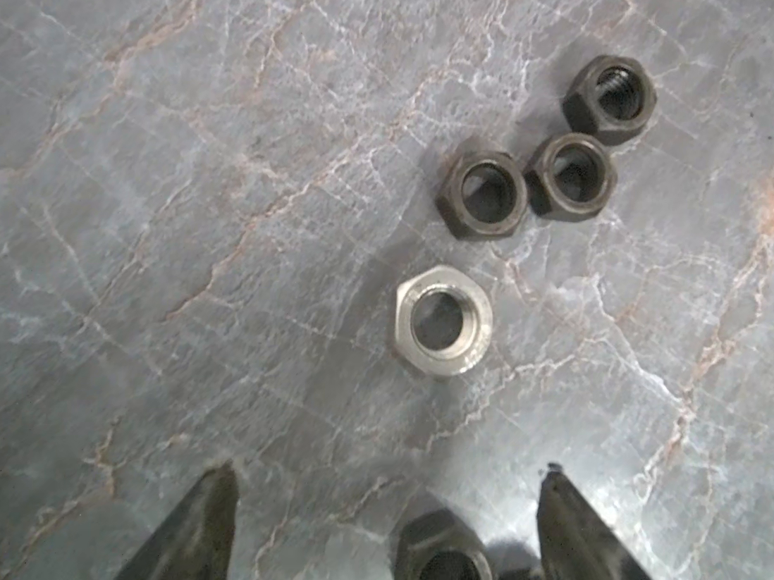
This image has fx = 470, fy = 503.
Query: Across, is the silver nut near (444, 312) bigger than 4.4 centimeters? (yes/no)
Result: no
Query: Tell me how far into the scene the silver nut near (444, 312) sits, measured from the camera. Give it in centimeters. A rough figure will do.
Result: 13
